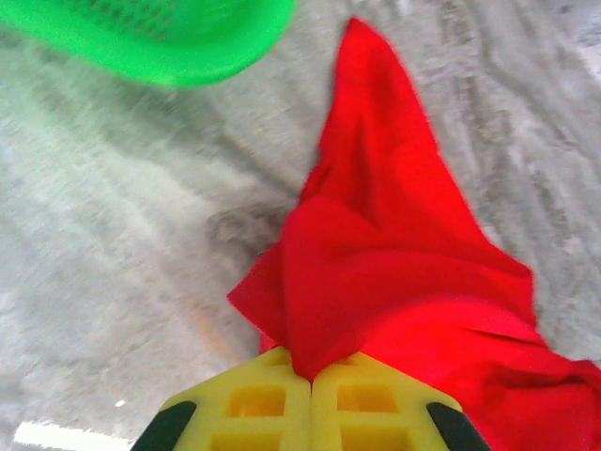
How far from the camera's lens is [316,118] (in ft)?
0.969

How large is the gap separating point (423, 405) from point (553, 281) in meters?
0.506

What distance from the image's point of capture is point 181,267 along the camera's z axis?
9.69 inches

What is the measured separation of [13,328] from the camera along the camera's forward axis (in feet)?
0.666

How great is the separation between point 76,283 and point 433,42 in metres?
0.366

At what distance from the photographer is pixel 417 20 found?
13.68 inches

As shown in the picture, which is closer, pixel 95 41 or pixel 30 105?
pixel 95 41

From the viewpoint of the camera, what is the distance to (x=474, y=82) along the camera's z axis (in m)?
0.389

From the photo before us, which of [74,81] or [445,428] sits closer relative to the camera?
[445,428]

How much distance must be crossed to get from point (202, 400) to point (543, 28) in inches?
22.28

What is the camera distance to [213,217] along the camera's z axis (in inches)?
10.09

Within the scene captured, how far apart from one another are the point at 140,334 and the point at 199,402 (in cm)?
19.6

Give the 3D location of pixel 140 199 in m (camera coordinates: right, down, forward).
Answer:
(-0.105, -0.017, 0.233)

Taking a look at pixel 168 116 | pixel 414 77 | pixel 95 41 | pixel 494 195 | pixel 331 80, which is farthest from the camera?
pixel 494 195

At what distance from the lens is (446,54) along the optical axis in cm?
36.7

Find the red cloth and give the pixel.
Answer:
(394, 282)

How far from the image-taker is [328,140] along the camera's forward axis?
0.970 ft

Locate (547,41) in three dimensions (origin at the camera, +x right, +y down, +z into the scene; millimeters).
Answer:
(303, -230, 455)
